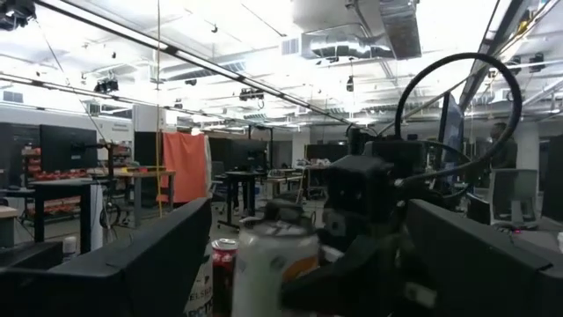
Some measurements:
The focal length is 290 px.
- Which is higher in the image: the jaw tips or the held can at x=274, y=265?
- the jaw tips
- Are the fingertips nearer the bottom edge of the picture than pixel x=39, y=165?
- yes
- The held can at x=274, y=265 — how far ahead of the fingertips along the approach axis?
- ~4.6 cm
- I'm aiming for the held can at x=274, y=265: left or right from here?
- left
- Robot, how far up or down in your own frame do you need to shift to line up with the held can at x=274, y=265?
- 6.4 cm down
